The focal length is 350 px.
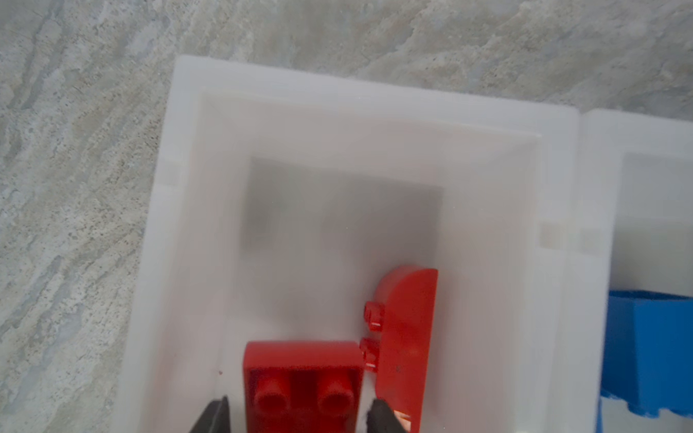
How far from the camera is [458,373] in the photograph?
0.134 metres

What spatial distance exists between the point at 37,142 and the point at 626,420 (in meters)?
0.327

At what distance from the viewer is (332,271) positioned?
17.5 cm

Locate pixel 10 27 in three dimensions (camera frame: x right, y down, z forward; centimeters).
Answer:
(-19.3, -10.2, 17.4)

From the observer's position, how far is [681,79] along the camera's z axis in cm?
19.9

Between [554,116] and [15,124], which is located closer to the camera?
[554,116]

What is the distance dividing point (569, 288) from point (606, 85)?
13.9 cm

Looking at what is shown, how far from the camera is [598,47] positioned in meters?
0.197

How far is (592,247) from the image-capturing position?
10.6 centimetres

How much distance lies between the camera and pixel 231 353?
169mm

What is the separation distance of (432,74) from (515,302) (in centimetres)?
12.4

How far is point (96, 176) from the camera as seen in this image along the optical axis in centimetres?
17.2

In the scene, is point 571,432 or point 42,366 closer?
point 571,432

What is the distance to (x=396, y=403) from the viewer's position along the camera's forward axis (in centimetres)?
14.3

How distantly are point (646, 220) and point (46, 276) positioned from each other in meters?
0.301

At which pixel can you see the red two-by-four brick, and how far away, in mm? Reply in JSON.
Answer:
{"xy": [303, 430], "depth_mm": 94}

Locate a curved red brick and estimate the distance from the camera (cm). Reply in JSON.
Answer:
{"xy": [404, 347], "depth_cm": 14.5}

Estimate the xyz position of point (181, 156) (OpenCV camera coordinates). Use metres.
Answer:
(-0.051, -0.017, 0.100)

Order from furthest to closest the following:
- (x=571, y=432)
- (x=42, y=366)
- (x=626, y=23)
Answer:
(x=626, y=23)
(x=42, y=366)
(x=571, y=432)
